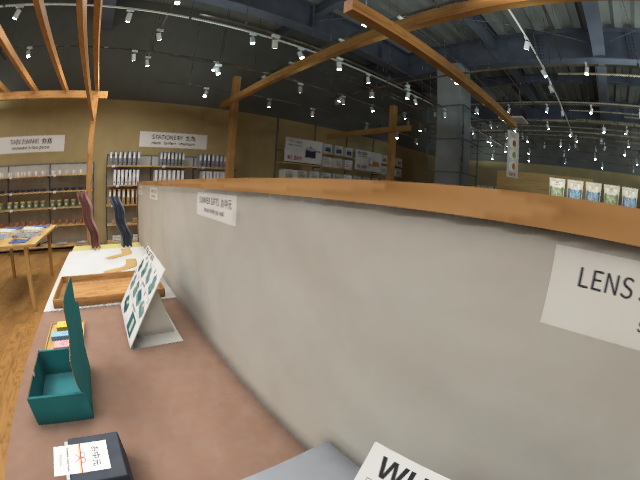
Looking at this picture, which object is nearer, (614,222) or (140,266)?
(614,222)

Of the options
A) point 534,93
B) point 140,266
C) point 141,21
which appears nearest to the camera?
point 140,266

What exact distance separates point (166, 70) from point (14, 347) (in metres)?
6.279

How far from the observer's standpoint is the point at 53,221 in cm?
454.2

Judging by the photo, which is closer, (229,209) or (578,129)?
(229,209)

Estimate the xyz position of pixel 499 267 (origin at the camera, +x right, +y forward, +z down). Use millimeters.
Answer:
(177, 271, 27)

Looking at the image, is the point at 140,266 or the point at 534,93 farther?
the point at 534,93

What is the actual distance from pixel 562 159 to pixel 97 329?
14231mm

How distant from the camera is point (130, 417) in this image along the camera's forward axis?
0.560 metres

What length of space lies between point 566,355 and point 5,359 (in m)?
3.135

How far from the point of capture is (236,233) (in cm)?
73.9

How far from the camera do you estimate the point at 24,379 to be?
1.769 feet

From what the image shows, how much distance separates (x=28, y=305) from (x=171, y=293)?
9.283 ft

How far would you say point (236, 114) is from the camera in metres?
6.358

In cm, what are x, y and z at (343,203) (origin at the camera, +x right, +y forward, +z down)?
(3.4, 44.2, -5.2)

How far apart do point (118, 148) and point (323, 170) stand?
18.458ft

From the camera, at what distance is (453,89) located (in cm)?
650.2

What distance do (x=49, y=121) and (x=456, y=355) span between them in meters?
7.365

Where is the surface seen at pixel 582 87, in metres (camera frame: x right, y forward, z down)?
(8.693, 6.812, -5.050)

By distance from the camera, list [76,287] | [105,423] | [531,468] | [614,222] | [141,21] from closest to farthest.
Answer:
[614,222]
[531,468]
[105,423]
[76,287]
[141,21]

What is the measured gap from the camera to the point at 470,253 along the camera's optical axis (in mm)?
297

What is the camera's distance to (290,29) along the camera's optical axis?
6.392 metres

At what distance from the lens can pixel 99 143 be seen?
5.132 meters
